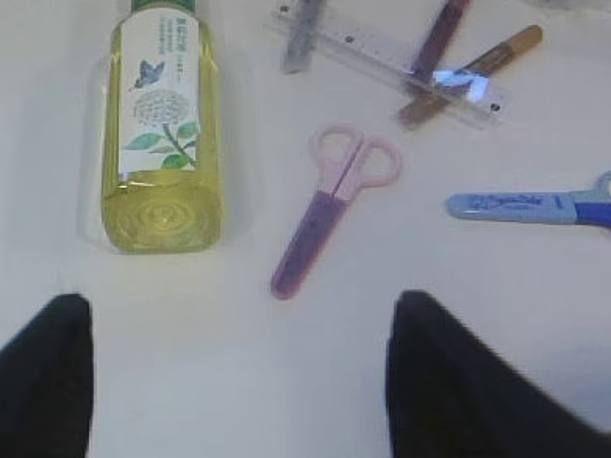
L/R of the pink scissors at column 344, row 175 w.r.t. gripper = Right
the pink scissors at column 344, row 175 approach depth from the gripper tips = 30.7 centimeters
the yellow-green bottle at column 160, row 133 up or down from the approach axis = Down
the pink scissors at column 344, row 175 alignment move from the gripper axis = 6.4 centimeters to the right, 10.1 centimeters down
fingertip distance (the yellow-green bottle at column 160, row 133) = 26.6 centimeters
